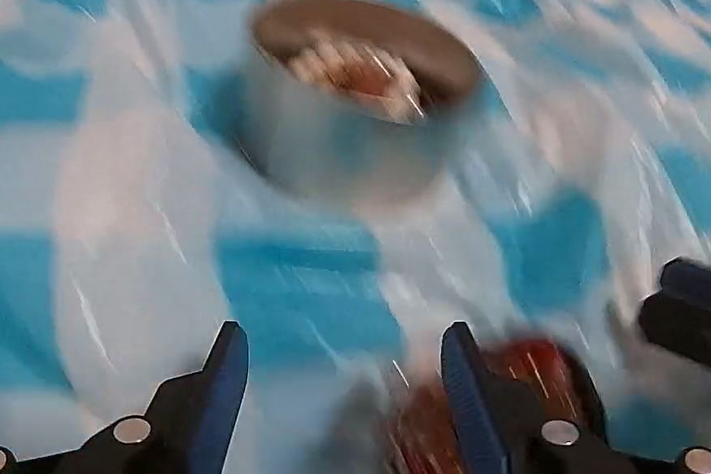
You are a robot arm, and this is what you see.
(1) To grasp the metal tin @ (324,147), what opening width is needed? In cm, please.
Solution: 8.4 cm.
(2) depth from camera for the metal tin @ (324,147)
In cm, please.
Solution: 17.8 cm.
